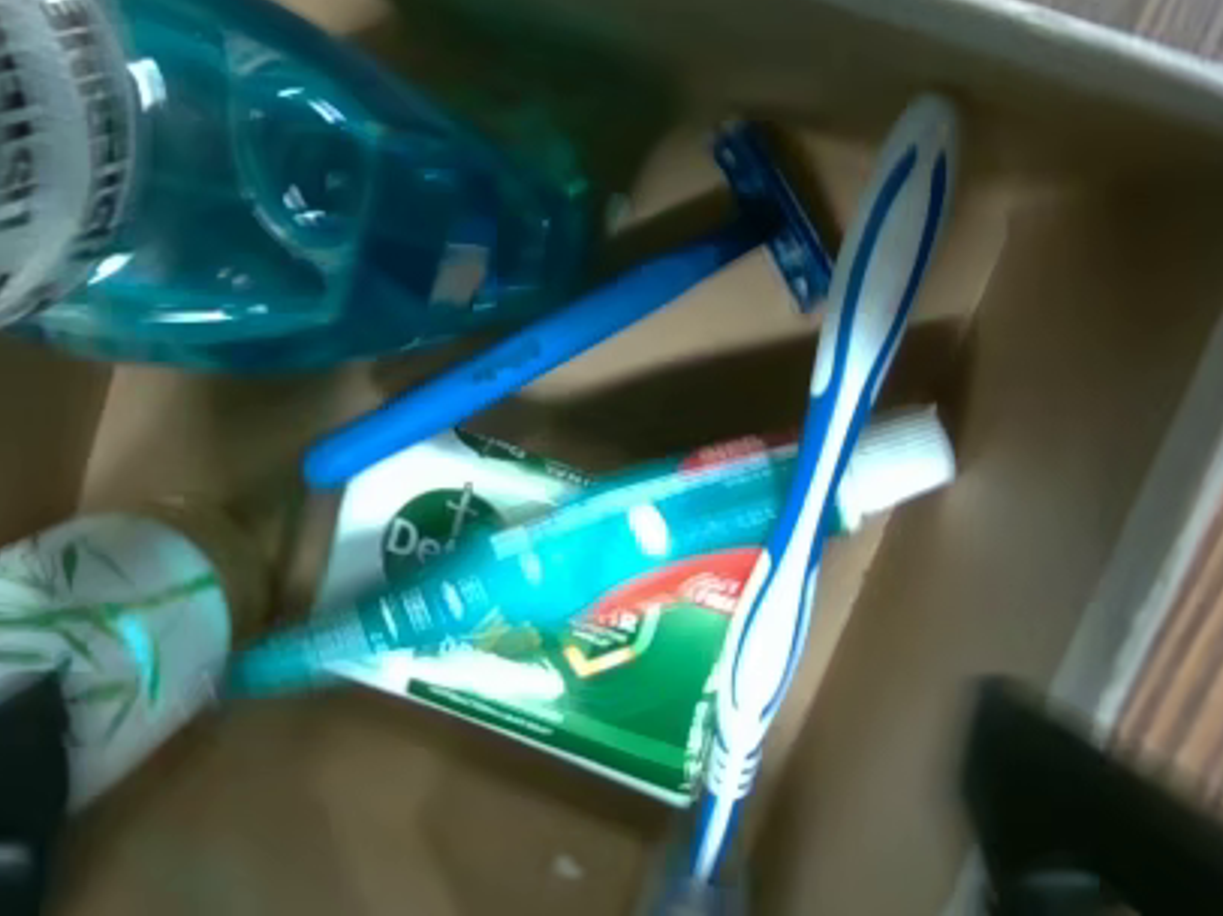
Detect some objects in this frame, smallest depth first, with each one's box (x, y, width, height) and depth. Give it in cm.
- toothpaste tube: [229, 410, 726, 395]; 19.5 cm
- blue disposable razor: [304, 121, 527, 367]; 20.4 cm
- green soap packet: [316, 434, 440, 371]; 20.4 cm

